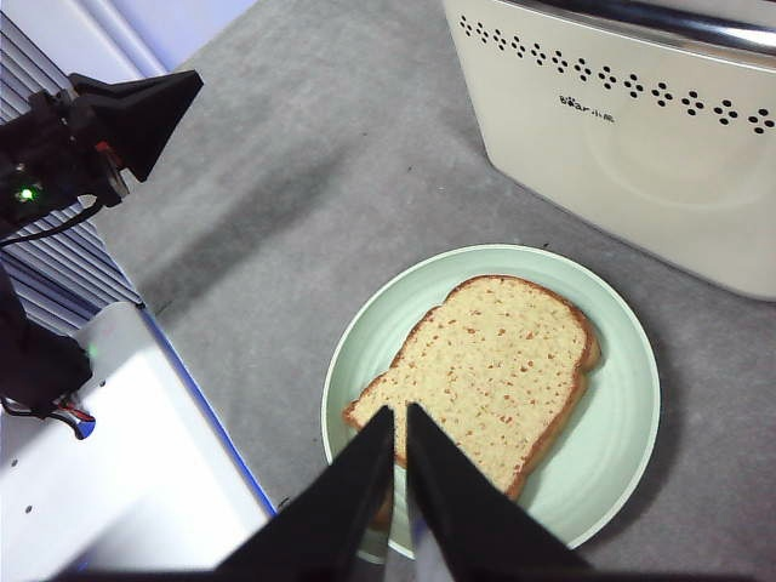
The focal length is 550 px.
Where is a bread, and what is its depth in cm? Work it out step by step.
Position in the image: (494, 363)
Edges: (408, 333), (559, 431)
Size in the image = sqrt((559 - 408)^2 + (431 - 333)^2) = 180 px
True size: about 11.0 cm
Depth = focal length * true size / size in the image = 550 * 11.0 / 180 = 33.6 cm
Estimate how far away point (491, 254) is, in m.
0.369
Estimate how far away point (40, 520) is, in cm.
42.8
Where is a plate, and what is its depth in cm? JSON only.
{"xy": [594, 466], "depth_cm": 30.1}
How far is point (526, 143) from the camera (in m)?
0.347
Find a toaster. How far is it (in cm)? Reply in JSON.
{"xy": [628, 112], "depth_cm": 25.5}
